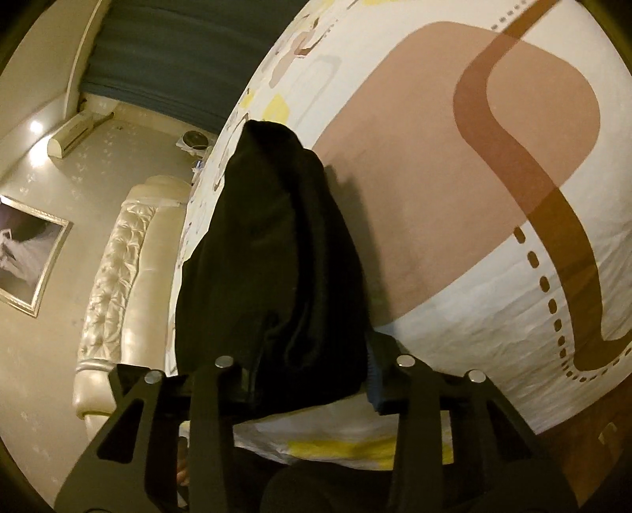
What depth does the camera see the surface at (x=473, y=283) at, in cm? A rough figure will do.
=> It's roughly 8 centimetres from the lens.
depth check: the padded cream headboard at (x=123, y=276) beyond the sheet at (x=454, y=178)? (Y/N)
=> Y.
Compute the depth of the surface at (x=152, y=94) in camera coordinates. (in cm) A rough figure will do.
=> Roughly 210 centimetres.
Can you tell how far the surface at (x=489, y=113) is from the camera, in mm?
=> 82 millimetres from the camera.
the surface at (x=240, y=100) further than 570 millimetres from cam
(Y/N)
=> Y.
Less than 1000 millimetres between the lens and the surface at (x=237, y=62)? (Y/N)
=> N.
